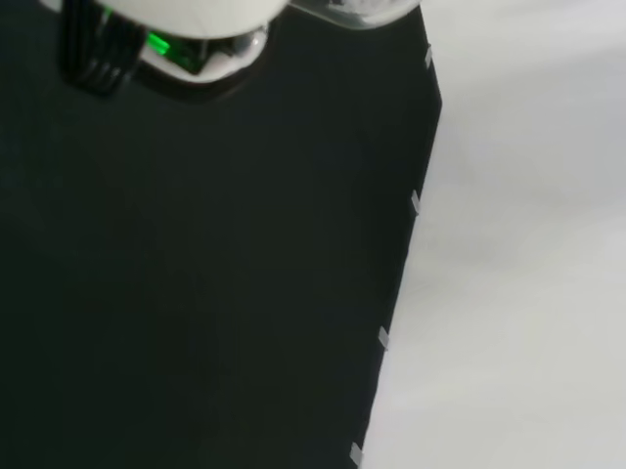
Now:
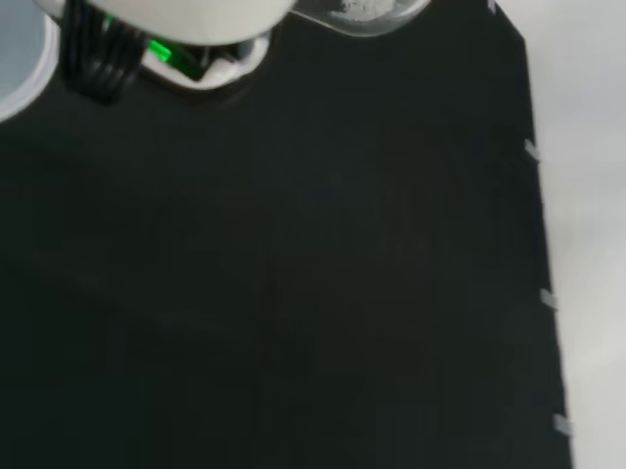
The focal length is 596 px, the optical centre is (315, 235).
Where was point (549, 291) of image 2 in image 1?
[386, 331]
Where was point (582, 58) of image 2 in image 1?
[484, 139]
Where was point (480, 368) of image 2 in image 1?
[309, 380]
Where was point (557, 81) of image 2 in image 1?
[456, 150]
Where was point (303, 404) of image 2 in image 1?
[142, 361]
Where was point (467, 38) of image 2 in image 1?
[401, 79]
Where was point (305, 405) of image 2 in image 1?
[143, 363]
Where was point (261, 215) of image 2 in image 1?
[169, 158]
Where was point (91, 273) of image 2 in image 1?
out of view
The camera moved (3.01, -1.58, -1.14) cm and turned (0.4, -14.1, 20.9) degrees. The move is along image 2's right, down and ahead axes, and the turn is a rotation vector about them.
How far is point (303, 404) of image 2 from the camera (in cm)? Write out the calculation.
Match in image 1: (142, 361)
Lens distortion: small
Corrected for the turn = (142, 361) rotated by (-0.4, 14.1, -20.9) degrees = (345, 387)
Shift in x = 345 - 303 = 42 px
Pixels from centre = 345 - 315 = 30 px
Depth = (focal length × move right - pixels from centre × move ahead) / shift = (596 × 3.01 - 30 × (-1.14)) / 42 = (1793.96 - (-34.2)) / 42 = 1828.16 / 42 = 43.5 cm
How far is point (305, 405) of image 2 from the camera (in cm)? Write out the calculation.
Match in image 1: (143, 363)
Lens distortion: small
Corrected for the turn = (143, 363) rotated by (-0.4, 14.1, -20.9) degrees = (346, 389)
Shift in x = 346 - 305 = 41 px
Pixels from centre = 346 - 315 = 31 px
Depth = (focal length × move right - pixels from centre × move ahead) / shift = (596 × 3.01 - 31 × (-1.14)) / 41 = (1793.96 - (-35.34)) / 41 = 1829.3 / 41 = 44.6 cm
